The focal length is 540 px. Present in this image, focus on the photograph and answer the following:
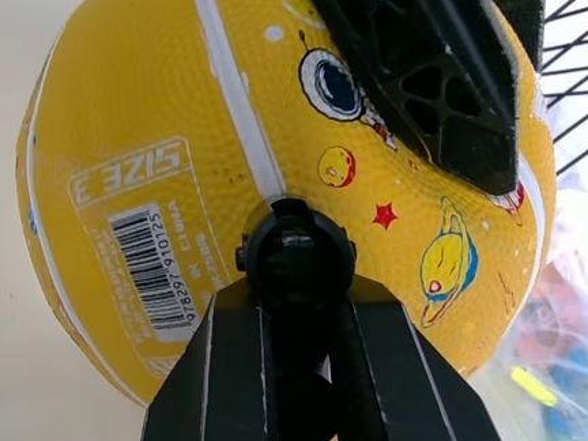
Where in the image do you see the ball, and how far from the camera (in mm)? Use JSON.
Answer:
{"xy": [144, 109], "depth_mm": 102}

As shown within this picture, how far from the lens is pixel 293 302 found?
0.083 m

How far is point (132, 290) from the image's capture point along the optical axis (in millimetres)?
107

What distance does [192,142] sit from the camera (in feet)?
0.325

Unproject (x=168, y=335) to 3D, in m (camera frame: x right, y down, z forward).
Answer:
(-0.026, 0.024, 0.109)

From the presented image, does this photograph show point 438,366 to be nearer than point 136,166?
Yes

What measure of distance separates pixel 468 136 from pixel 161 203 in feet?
0.200

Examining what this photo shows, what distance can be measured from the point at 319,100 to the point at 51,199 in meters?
0.060

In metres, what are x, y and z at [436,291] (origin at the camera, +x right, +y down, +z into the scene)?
(0.030, 0.015, 0.116)

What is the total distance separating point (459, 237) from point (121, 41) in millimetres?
81

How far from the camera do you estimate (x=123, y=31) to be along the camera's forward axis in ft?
0.353

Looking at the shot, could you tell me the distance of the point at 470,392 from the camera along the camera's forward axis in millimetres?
67

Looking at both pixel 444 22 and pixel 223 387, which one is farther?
pixel 444 22

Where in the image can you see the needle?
(297, 253)

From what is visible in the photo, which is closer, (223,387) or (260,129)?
(223,387)

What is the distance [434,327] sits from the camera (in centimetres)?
11.9

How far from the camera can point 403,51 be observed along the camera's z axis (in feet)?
0.330

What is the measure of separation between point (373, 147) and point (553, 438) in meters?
0.411

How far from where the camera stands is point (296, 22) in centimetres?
10.3
